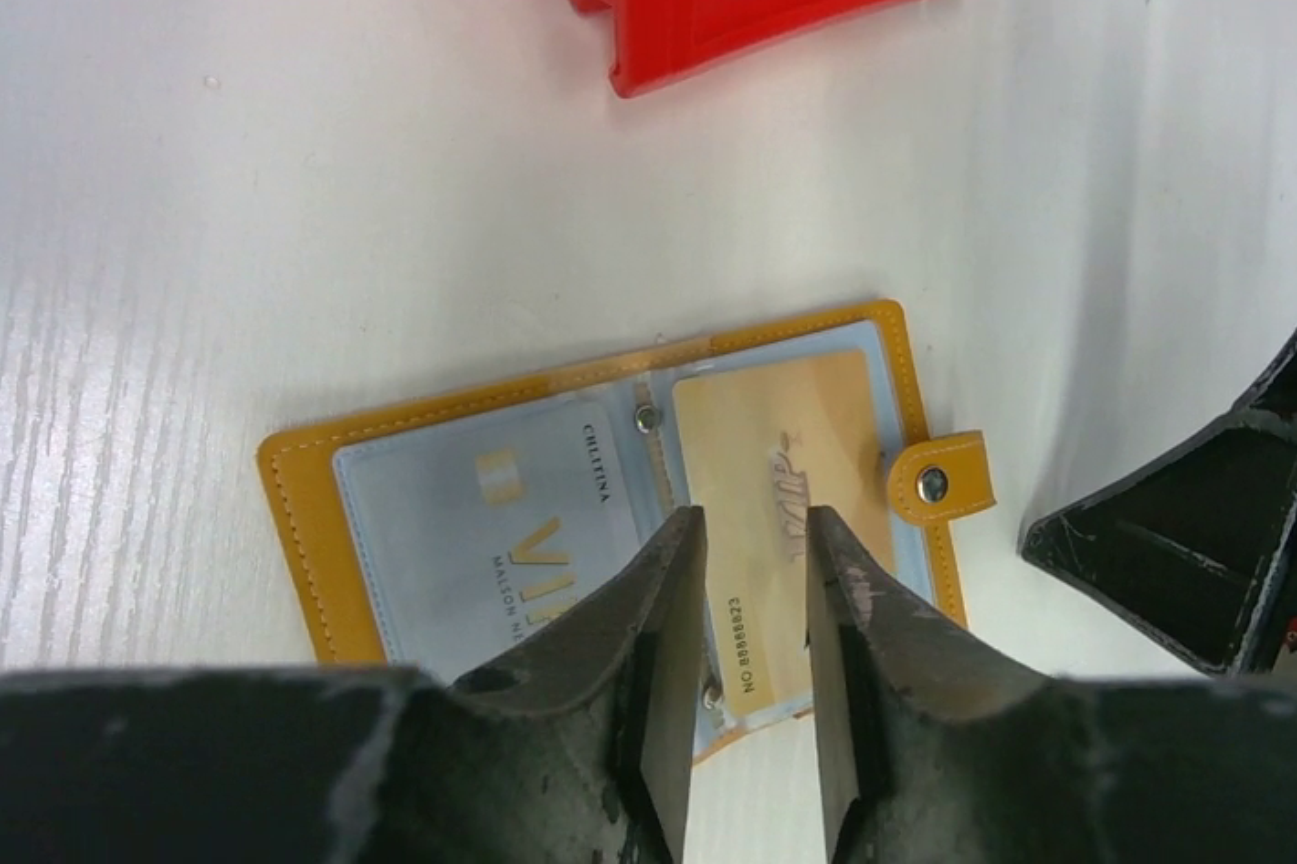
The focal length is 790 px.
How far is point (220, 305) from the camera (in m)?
0.150
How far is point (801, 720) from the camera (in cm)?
21.5
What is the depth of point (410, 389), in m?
0.166
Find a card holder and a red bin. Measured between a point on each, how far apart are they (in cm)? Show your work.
Card holder: pixel (464, 503), depth ≈ 17.0 cm
Red bin: pixel (711, 31), depth ≈ 15.9 cm
Difference in the image plane ≈ 11.1 cm
Depth difference = 17.0 − 15.9 = 1.1 cm
Distance = √(difference in the image plane² + depth difference²) = √(11.1² + 1.1²) = 11.2 cm
